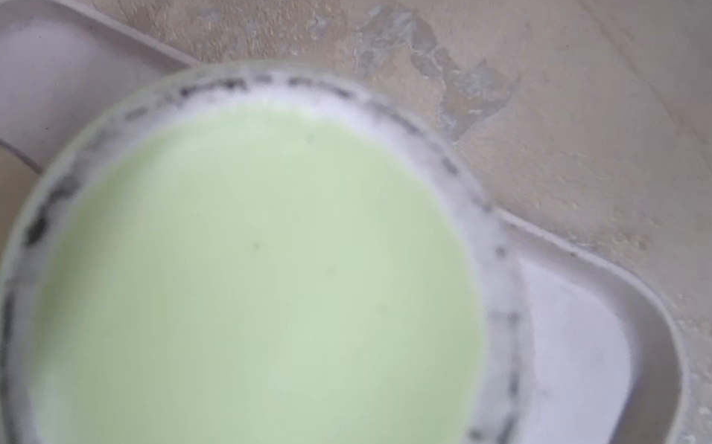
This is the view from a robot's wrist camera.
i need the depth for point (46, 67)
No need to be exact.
~15 centimetres
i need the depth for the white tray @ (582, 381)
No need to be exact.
~19 centimetres
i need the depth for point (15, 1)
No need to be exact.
~15 centimetres
